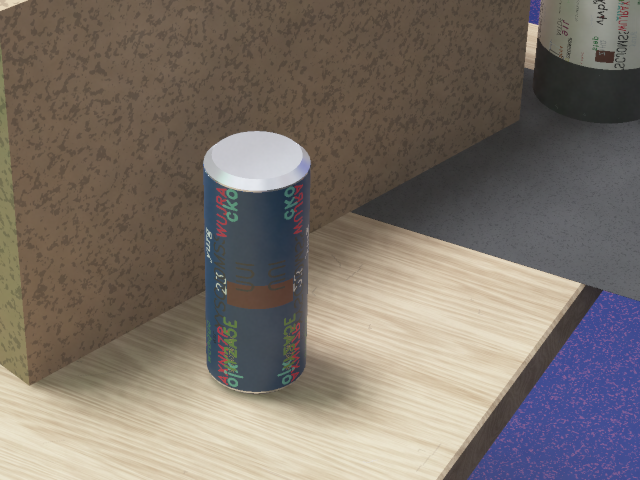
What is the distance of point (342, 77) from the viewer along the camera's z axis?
41.87 inches

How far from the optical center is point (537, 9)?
105.40 inches

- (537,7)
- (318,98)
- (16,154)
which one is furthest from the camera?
(537,7)

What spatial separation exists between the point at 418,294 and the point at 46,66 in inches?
10.75

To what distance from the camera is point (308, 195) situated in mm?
929

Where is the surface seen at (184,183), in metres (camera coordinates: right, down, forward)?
(-0.073, -0.030, 1.003)

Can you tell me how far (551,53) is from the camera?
1.212m

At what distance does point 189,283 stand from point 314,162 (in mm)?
104

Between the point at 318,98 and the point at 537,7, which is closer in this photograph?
the point at 318,98

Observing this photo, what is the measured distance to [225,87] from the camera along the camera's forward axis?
3.261 feet

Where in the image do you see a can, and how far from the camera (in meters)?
(256,260), 0.926 meters

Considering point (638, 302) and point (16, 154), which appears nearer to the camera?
point (16, 154)

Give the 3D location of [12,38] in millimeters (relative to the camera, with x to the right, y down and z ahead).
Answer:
(-143, -94, 870)

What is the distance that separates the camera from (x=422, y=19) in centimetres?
109.5

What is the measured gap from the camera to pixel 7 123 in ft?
2.922

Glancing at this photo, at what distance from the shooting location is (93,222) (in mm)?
964

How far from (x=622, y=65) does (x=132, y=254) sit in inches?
14.67

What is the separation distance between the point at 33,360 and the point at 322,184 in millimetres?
214
